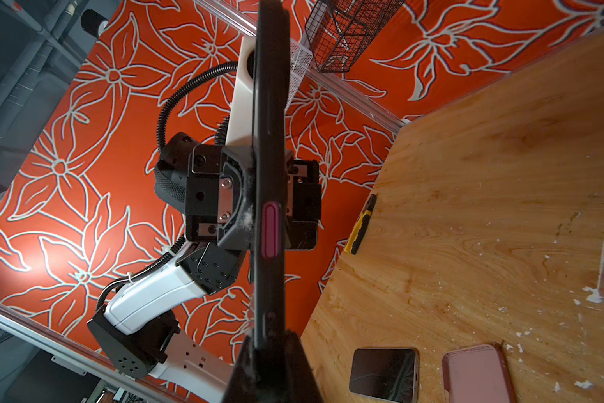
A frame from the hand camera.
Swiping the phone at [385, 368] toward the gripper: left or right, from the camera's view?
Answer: left
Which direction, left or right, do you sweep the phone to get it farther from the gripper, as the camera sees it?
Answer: right
